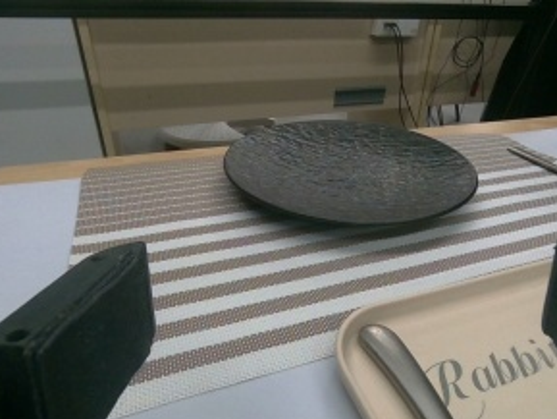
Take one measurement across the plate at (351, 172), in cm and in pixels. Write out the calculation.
Actual span: about 19.8 cm
Opposite edges: (224, 161), (477, 184)
Span in the image = sqrt((477 - 224)^2 + (184 - 161)^2) = 254 px
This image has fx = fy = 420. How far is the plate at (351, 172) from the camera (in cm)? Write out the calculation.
Distance from the camera = focal length * actual span / span in the image = 420 * 19.8 / 254 = 32.7 cm
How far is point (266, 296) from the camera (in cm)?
23.5
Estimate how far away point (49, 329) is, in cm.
5.7
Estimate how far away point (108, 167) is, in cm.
38.0
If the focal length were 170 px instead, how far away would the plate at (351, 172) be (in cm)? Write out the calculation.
Distance from the camera = focal length * actual span / span in the image = 170 * 19.8 / 254 = 13.3 cm
